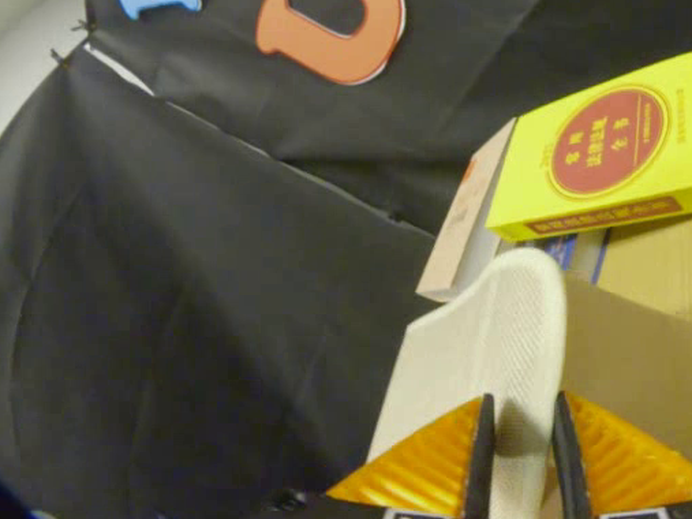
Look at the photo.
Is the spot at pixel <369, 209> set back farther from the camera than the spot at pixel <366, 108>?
Yep.
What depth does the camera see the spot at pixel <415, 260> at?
104.3 cm.
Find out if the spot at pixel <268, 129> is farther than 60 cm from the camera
Yep.
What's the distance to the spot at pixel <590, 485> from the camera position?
8.1 cm.
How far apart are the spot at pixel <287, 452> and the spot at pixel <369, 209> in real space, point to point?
69.1 cm.
